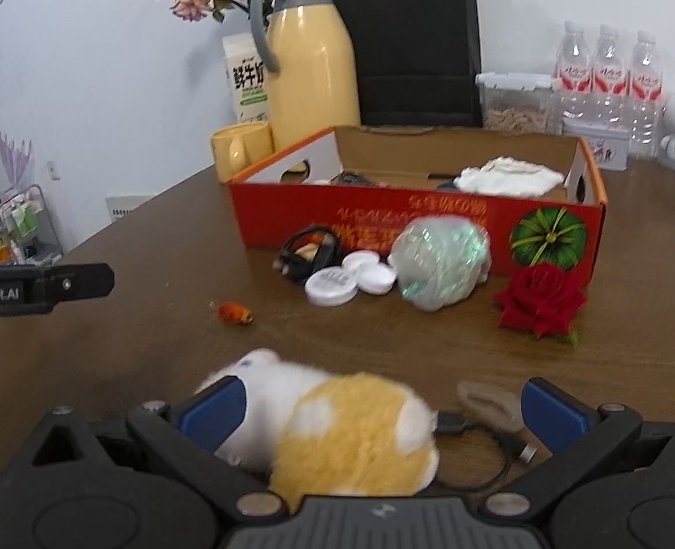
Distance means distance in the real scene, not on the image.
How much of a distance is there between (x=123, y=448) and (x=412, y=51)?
0.674m

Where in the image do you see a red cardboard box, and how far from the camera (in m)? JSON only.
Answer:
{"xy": [385, 222], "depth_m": 0.339}

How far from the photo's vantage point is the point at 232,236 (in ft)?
1.502

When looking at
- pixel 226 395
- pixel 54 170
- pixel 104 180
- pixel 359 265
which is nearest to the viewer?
pixel 226 395

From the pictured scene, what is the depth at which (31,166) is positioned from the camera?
1510 millimetres

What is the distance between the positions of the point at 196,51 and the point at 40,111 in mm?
965

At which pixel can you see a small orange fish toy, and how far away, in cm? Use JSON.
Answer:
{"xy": [234, 312], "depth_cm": 31.1}

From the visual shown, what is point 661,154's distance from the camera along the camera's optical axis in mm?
550

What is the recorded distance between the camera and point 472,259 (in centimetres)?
27.7

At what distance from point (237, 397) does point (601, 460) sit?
100mm

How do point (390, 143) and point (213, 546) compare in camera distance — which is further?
point (390, 143)

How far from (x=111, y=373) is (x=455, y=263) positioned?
263 mm

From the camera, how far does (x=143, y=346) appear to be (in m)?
0.307

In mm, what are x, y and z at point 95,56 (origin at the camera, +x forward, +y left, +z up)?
(1048, 784, 677)

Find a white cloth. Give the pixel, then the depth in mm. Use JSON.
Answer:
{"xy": [507, 177], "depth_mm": 350}

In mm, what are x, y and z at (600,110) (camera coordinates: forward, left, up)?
(556, -419, 272)

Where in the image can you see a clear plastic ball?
(439, 268)

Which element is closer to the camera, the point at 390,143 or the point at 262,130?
the point at 390,143

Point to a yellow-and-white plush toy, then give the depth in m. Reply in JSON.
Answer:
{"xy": [351, 439], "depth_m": 0.126}

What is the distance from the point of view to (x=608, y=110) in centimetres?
54.8

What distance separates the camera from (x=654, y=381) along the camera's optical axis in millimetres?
200

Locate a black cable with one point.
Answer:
[490, 444]

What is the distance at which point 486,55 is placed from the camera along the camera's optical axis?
64.6 centimetres
